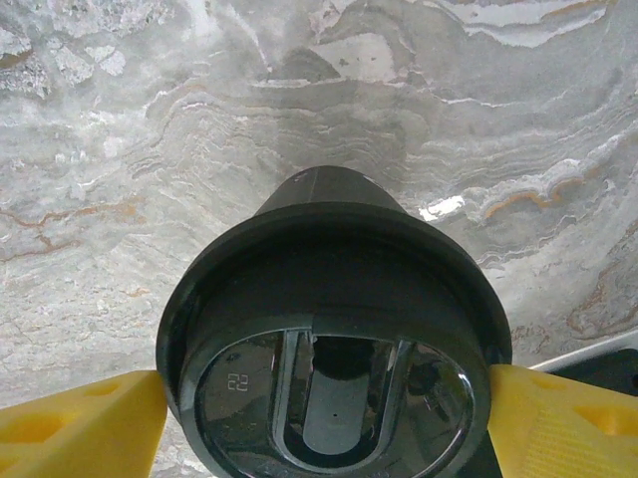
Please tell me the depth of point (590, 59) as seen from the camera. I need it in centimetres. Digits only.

16.9

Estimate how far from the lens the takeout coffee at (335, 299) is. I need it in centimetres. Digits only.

7.6

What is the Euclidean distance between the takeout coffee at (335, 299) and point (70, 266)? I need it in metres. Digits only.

0.194

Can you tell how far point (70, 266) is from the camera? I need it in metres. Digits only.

0.211

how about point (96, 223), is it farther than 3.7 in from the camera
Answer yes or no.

Yes.

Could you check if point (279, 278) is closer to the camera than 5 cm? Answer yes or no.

No.

